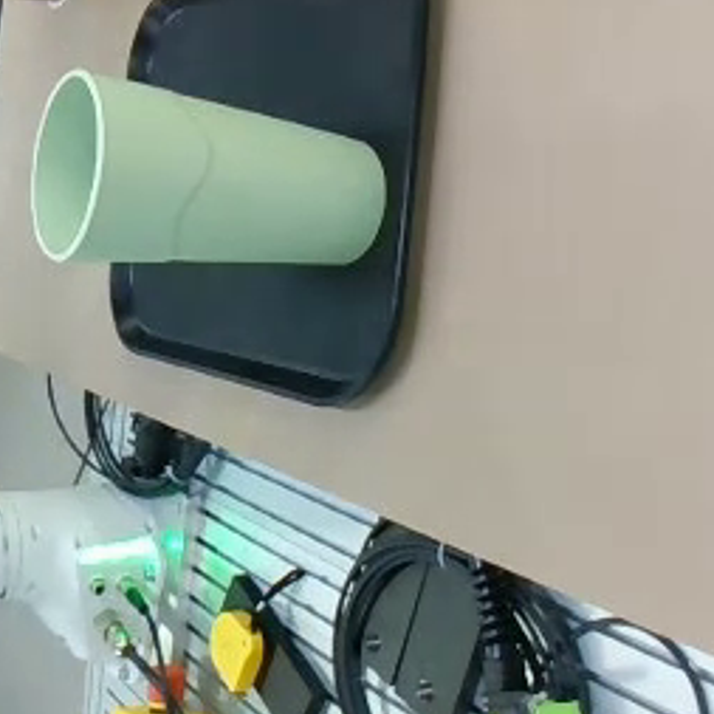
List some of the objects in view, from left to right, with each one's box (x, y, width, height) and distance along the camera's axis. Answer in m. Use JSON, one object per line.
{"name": "light green cup", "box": [34, 71, 353, 194], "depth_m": 0.414}
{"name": "yellow plug", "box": [209, 610, 56, 87], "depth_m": 0.846}

